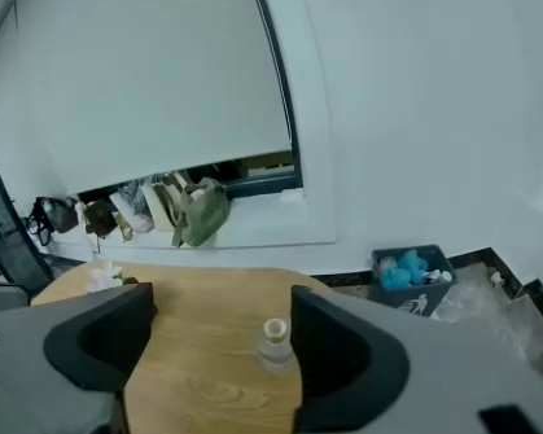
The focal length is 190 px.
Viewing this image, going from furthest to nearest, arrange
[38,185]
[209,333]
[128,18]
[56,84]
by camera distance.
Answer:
[38,185] → [56,84] → [128,18] → [209,333]

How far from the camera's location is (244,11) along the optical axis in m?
0.514

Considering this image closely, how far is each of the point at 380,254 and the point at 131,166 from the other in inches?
49.18

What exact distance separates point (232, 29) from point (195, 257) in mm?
1030

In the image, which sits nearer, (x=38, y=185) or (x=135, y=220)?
(x=135, y=220)

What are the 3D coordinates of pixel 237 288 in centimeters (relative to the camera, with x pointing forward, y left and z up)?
(46.0, 7.5, -17.2)

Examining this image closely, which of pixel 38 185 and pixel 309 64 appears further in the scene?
pixel 38 185

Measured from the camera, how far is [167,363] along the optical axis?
305 mm

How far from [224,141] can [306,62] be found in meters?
0.474

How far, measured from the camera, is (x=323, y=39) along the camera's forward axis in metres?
0.435

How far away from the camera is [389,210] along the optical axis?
70.8cm

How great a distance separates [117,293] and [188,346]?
0.355 m

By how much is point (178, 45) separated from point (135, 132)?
1.599 ft

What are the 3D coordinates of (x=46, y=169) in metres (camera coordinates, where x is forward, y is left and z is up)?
(0.907, 1.824, 0.329)

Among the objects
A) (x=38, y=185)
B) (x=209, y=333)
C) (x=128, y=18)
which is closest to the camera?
(x=209, y=333)

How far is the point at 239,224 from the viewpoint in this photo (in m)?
0.831

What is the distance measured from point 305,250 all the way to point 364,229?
24.6 cm

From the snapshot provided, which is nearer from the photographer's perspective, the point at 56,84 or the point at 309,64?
the point at 309,64

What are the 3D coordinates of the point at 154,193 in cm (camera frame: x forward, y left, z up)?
(76.0, 51.2, 9.4)

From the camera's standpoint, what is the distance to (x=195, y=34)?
21.72 inches

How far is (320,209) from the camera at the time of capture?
0.722 m

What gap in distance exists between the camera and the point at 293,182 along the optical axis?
3.355 feet

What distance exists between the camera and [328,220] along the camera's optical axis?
0.747 meters
